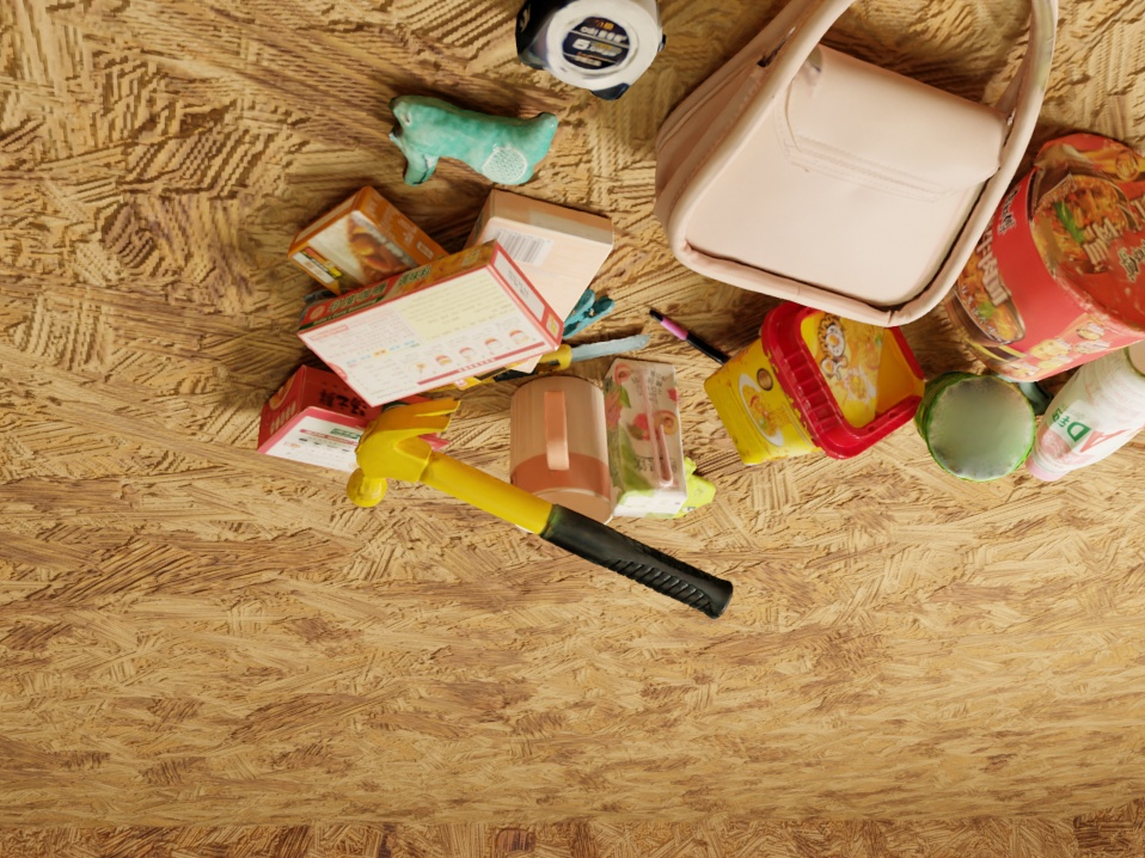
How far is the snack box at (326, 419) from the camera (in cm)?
85.7
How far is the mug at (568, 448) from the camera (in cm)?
87.0
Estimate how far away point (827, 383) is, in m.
0.740
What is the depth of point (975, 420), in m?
0.774
